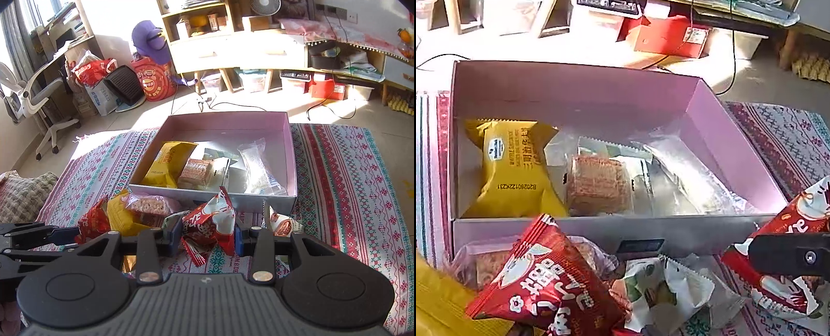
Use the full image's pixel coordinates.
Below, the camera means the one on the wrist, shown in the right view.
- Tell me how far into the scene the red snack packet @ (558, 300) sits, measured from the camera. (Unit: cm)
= 12.6
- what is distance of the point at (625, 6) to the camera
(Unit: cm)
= 121.7
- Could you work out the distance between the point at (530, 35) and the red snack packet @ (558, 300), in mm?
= 1196
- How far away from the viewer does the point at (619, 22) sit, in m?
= 1.267
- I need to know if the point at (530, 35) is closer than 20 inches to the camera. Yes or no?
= No.
